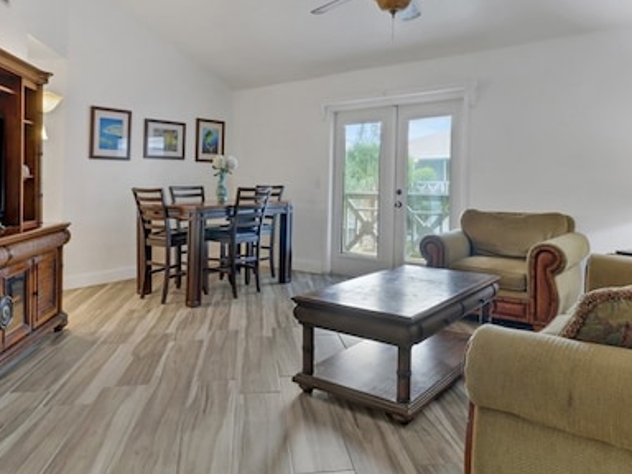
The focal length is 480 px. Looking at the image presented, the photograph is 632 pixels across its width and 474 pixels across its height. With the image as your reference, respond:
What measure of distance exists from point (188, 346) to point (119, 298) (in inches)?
62.4

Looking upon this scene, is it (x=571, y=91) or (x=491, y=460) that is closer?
(x=491, y=460)

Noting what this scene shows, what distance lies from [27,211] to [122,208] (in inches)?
77.8

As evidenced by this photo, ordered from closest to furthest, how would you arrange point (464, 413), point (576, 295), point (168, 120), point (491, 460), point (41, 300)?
point (491, 460) < point (464, 413) < point (41, 300) < point (576, 295) < point (168, 120)

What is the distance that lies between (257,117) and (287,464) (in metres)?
4.97

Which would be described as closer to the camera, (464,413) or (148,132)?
(464,413)

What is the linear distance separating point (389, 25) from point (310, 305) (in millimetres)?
3037

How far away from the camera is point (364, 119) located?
17.6ft

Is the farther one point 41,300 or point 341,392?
point 41,300

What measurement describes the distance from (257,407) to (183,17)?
4.17 metres

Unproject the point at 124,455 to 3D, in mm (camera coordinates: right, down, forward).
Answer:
(-748, 846, 1930)

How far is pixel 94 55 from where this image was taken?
4815 mm

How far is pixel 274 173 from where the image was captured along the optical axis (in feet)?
20.0

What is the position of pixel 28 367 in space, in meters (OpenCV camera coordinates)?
(-1.63, 0.74, 2.78)

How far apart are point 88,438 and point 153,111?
13.8 ft

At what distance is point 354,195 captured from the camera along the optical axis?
18.3 feet

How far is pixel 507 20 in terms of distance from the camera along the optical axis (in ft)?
12.7

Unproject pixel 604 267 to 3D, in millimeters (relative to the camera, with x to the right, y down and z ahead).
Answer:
(1767, 180, 2940)

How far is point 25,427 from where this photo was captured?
214 centimetres

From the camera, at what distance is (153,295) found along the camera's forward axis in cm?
460

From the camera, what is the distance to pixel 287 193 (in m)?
6.00

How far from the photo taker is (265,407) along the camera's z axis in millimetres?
2341

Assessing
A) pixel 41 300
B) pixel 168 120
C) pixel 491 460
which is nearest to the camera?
pixel 491 460
